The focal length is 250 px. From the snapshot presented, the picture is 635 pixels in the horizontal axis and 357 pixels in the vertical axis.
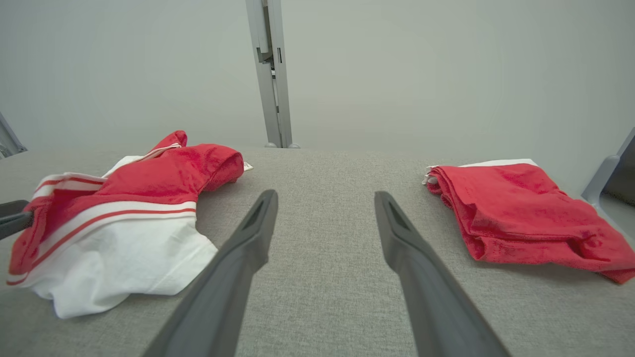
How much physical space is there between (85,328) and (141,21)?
28.53 inches

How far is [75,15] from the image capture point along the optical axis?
1.995 feet

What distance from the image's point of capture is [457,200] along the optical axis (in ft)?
0.77

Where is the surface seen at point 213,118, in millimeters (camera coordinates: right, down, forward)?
(-309, -174, 731)

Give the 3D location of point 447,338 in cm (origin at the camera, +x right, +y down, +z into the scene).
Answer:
(3.0, 3.7, 5.5)

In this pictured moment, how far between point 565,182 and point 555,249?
2.554 ft

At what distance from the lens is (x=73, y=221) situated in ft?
0.60

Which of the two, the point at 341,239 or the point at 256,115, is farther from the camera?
the point at 256,115

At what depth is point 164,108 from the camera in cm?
72.9

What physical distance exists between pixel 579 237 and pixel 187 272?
32.3 cm

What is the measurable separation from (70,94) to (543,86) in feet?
4.45

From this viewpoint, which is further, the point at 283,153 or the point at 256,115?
the point at 256,115

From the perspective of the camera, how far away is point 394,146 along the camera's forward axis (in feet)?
2.36

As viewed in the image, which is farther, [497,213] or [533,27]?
[533,27]

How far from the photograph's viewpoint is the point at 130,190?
213 mm

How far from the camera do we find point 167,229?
0.20 meters

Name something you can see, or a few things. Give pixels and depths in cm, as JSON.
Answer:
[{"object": "shirt", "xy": [149, 184], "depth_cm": 22.1}]

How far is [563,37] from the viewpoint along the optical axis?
0.53 metres
